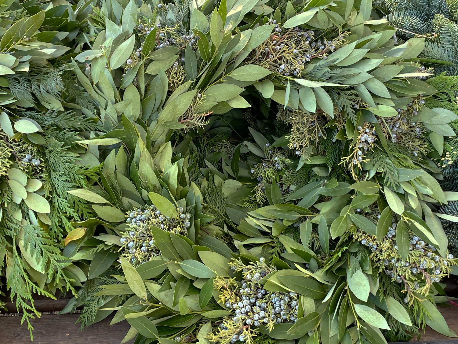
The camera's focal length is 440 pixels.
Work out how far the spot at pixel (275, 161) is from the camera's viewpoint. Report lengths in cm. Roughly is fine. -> I'd say 78 centimeters.
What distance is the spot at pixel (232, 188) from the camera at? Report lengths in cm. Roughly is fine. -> Depth: 78 centimeters.
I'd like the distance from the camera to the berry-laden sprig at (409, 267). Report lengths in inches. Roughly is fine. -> Its depth is about 25 inches.
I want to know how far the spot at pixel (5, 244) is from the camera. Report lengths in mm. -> Approximately 631 millimeters.
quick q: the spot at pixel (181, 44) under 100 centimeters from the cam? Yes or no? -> Yes.
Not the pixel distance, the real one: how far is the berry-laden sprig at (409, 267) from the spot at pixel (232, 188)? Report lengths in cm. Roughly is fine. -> Close to 31 centimeters.
